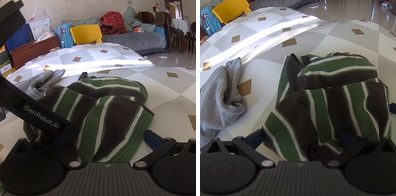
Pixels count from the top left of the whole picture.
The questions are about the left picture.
the yellow chair located at (x=85, y=34) → the sofa located at (x=130, y=37) length: 24.6 in
distance from camera to the brown cabinet located at (x=31, y=53): 29.6 in
the point at (x=44, y=187) observed depth: 1.4 in
